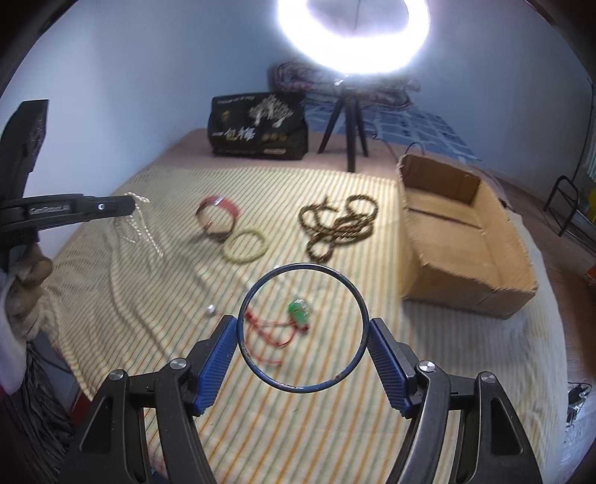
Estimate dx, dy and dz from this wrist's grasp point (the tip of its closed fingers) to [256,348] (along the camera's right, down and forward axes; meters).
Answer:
(-0.040, 0.045, 0.065)

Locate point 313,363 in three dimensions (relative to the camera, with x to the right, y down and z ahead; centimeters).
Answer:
(1.1, 9.1, 18.4)

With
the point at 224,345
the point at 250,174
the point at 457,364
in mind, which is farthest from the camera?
the point at 250,174

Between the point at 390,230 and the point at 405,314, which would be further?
the point at 390,230

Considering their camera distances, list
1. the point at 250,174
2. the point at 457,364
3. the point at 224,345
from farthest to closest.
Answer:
the point at 250,174
the point at 457,364
the point at 224,345

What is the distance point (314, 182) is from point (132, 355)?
36.9cm

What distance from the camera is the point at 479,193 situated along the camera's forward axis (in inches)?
11.89

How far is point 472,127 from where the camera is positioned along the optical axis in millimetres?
1092

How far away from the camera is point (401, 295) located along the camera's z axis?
0.22m

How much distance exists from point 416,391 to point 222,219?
318 mm

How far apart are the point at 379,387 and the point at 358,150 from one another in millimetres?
505

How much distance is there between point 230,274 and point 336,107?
1.252 ft

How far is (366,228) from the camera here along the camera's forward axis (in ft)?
0.97

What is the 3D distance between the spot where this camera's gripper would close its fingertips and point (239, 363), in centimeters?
9.7

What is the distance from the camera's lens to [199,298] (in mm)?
231

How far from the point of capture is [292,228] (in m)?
0.30

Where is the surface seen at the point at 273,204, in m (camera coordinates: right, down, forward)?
(-0.040, -0.081, 0.337)

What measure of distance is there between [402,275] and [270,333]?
147 mm

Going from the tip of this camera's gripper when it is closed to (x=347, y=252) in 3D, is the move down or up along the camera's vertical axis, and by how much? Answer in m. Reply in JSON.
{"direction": "up", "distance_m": 0.044}

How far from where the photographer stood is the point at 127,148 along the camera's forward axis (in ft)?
1.43

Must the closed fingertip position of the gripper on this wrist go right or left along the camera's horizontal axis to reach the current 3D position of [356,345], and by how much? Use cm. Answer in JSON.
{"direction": "right", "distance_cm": 5.0}

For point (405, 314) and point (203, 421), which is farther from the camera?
point (405, 314)

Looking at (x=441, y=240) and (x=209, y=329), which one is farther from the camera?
(x=441, y=240)

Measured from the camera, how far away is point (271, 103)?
40.0cm

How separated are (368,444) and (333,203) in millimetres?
309

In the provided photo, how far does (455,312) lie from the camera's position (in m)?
0.20

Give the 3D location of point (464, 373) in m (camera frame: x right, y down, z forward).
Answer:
(0.160, 0.112, 0.160)
